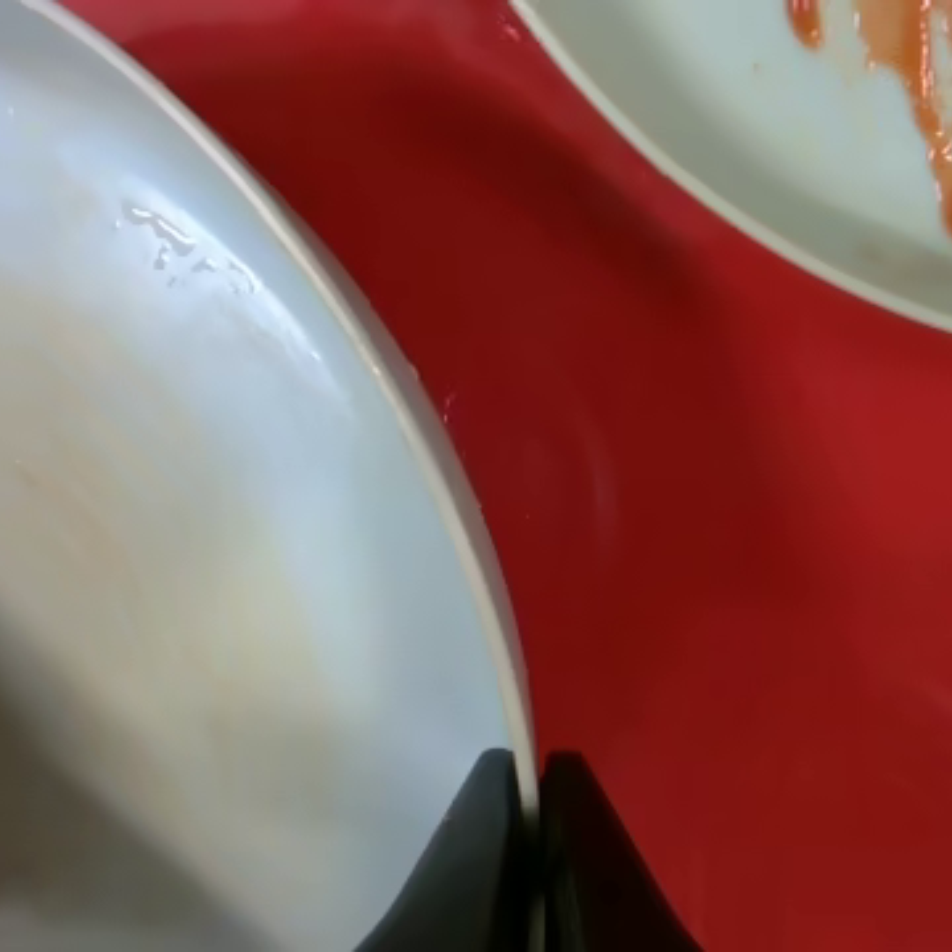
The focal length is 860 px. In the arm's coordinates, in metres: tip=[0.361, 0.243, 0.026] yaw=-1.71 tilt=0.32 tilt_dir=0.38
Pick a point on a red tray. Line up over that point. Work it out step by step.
Red tray: pixel (948, 585)
Where the gripper would land: (569, 672)
Error right in the image ≈ 0.052 m
Error up in the image ≈ 0.015 m
Image right, in the arm's axes = (cos(yaw), sin(yaw)) = (cos(-1.71), sin(-1.71)) = (-0.139, -0.990)
Image up, in the arm's axes = (-sin(yaw), cos(yaw)) = (0.990, -0.139)
Move = error right × image right + error up × image up = 0.052 × (-0.139, -0.990) + 0.015 × (0.990, -0.139) = (0.008, -0.054) m
New position = tip + move = (0.361, 0.243) + (0.008, -0.054) = (0.369, 0.189) m
Length of the move = √(0.008² + (-0.054)²) = 0.055 m
Lined up before moving (within 0.02 m)? 0.055 ≥ 0.02, so no
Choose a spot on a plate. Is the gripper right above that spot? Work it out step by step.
Plate: pixel (67, 427)
Where the gripper would land: (569, 672)
Error right in the image ≈ -0.064 m
Error up in the image ≈ 0.037 m
Image right, in the arm's axes = (cos(yaw), sin(yaw)) = (cos(-1.71), sin(-1.71)) = (-0.139, -0.990)
Image up, in the arm's axes = (-sin(yaw), cos(yaw)) = (0.990, -0.139)
Move = error right × image right + error up × image up = -0.064 × (-0.139, -0.990) + 0.037 × (0.990, -0.139) = (0.046, 0.058) m
New position = tip + move = (0.361, 0.243) + (0.046, 0.058) = (0.407, 0.301) m
Length of the move = √(0.046² + 0.058²) = 0.074 m
Lined up (within 0.02 m)? 0.074 ≥ 0.02, so no
